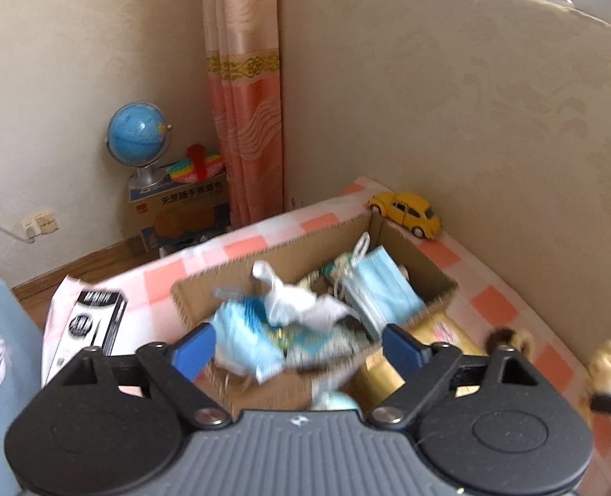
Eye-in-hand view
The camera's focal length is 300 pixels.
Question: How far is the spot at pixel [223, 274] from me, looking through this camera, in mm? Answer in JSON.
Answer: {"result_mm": 272}

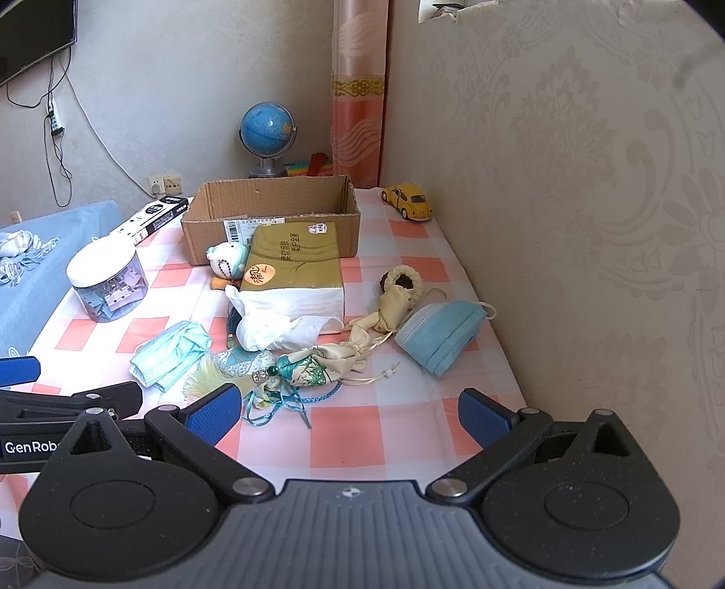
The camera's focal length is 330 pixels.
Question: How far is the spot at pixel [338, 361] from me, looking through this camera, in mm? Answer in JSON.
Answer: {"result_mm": 254}

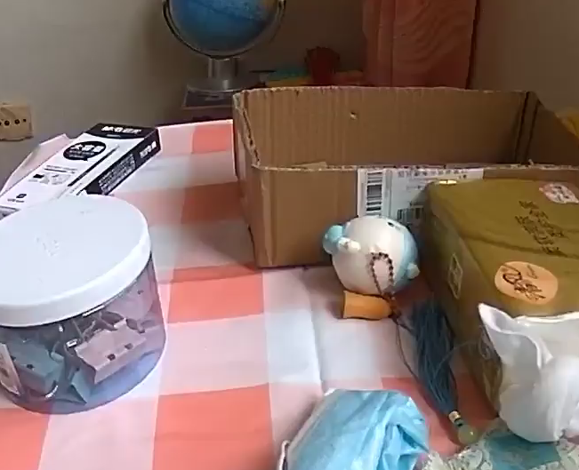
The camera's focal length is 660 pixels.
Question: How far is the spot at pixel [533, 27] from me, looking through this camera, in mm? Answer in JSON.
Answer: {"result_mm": 805}

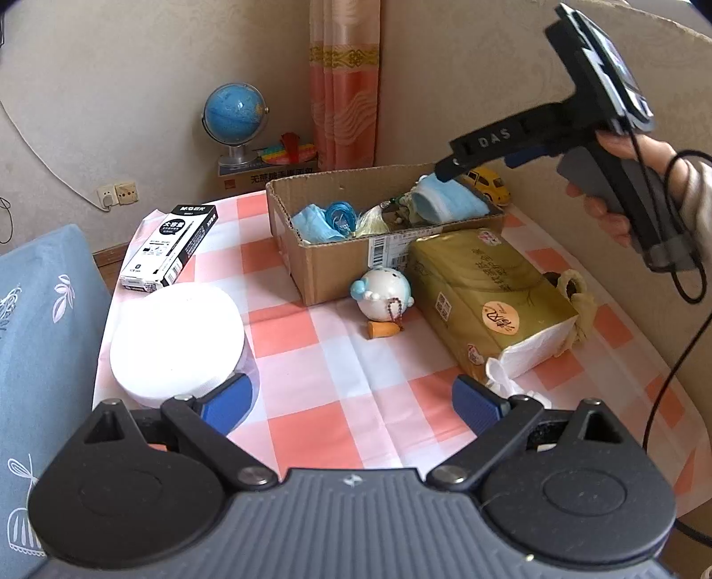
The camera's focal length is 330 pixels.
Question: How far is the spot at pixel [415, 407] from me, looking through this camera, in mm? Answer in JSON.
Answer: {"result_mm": 237}

